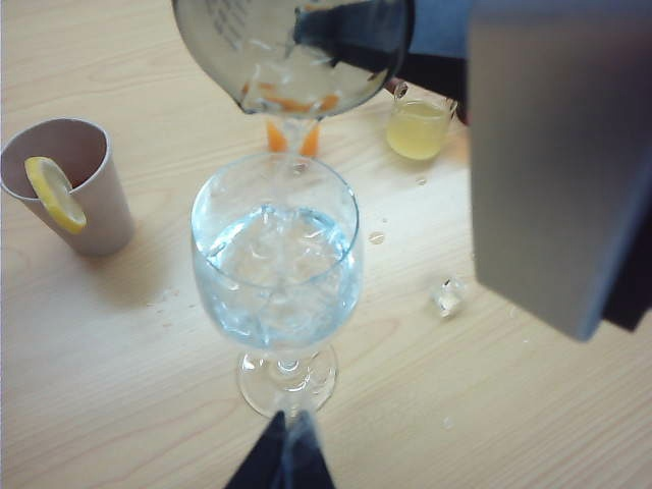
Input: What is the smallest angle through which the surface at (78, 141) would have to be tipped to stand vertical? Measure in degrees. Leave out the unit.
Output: 14
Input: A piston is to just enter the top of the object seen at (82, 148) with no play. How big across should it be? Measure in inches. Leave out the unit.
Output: 3
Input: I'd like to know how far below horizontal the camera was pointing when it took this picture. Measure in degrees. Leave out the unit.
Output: 58
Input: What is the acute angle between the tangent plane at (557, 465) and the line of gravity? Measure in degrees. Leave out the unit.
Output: 90
